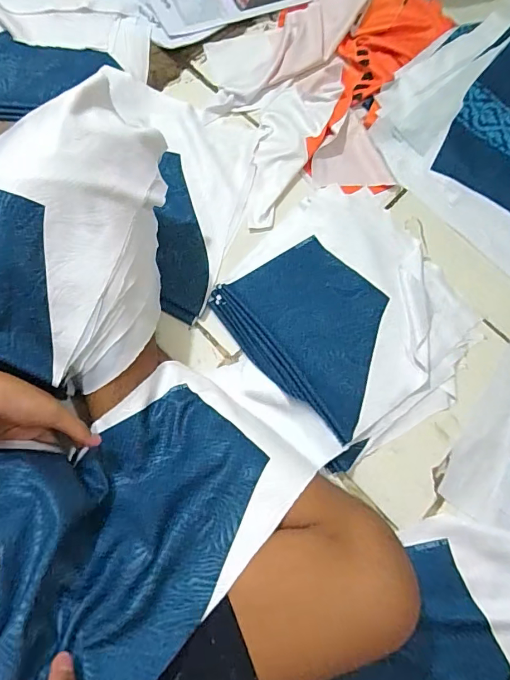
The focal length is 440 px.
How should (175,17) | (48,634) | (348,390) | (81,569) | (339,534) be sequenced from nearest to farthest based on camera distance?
(48,634), (81,569), (339,534), (348,390), (175,17)

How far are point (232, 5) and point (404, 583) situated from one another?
0.89 meters

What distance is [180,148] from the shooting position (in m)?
0.65

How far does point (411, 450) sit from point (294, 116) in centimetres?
51.5

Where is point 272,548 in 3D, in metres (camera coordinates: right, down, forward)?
(0.010, 0.179, 0.413)

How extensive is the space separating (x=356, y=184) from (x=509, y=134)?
0.27m

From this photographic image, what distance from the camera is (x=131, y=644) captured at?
13.97 inches

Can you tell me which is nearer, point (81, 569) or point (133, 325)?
point (81, 569)

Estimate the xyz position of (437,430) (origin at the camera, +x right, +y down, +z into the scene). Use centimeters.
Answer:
(22.9, 11.1, 62.6)

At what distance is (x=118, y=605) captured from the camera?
1.200 feet

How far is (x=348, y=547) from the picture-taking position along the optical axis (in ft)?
1.39

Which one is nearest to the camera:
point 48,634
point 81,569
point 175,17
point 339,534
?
point 48,634

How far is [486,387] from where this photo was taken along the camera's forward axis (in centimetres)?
65.3

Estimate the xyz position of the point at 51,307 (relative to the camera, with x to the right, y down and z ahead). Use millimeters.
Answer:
(-202, -33, 408)

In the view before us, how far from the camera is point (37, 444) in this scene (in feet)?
1.35

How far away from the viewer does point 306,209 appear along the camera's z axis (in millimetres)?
658

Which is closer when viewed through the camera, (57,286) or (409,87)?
(57,286)

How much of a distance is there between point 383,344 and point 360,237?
158 millimetres

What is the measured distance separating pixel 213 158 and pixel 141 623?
589mm

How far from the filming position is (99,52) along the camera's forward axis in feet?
2.13

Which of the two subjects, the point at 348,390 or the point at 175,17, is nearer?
the point at 348,390

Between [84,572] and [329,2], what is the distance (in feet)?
3.02

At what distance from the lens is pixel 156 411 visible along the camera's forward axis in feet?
1.57
